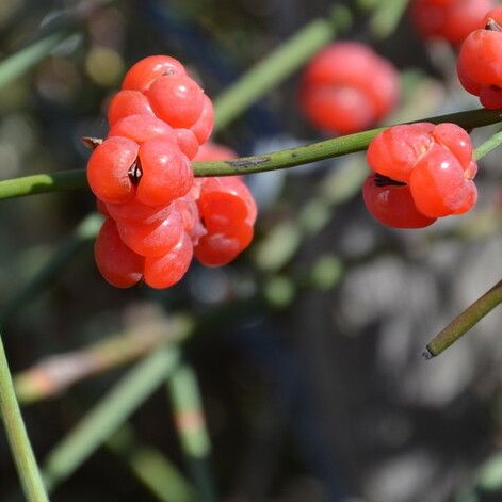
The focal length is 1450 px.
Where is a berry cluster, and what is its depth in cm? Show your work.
Pixel: (163, 181)
Edges: (152, 55), (169, 286)
Span in the image = √((169 - 152)² + (286 - 55)²) = 232 px
Actual span ≈ 1.4 cm
Depth = focal length · actual span / span in the image = 1450 · 1.4 / 232 = 8.7 cm
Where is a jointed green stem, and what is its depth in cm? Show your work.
Pixel: (109, 415)
Edges: (45, 482), (175, 347)
Span in the image = √((175 - 45)² + (482 - 347)²) = 187 px
Actual span ≈ 1.6 cm
Depth = focal length · actual span / span in the image = 1450 · 1.6 / 187 = 12.4 cm
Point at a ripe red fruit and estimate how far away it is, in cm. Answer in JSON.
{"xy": [420, 174], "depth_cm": 8.3}
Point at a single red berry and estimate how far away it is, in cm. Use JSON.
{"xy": [347, 88], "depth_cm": 12.9}
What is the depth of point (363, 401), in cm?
14.0
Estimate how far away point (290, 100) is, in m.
0.144
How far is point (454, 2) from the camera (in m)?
0.129
